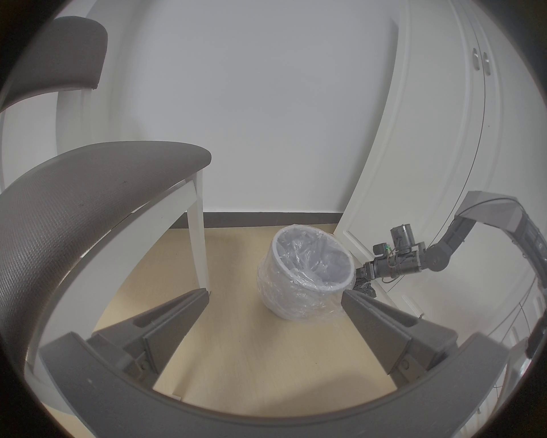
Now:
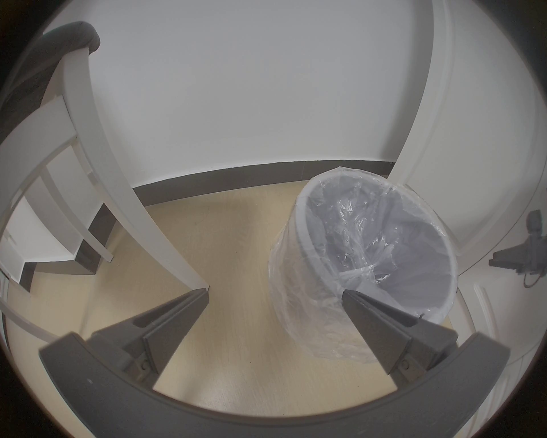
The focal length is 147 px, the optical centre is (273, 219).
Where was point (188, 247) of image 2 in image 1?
[193, 265]
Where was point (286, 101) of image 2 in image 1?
[271, 173]
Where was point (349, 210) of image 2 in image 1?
[299, 246]
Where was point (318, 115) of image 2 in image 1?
[291, 182]
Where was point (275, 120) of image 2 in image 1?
[262, 184]
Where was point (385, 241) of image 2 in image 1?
[322, 263]
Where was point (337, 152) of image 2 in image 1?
[303, 207]
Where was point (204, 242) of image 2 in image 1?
[206, 262]
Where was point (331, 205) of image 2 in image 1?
[289, 243]
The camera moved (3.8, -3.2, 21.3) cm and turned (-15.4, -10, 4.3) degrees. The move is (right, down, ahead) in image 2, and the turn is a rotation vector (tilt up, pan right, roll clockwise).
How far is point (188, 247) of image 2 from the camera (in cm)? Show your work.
In image 1: (193, 265)
Lens distortion: too large to triangulate
Depth by eye ~ 38.2 cm
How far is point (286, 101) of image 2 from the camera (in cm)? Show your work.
In image 1: (271, 173)
Lens distortion: too large to triangulate
Depth by eye ~ 37.6 cm
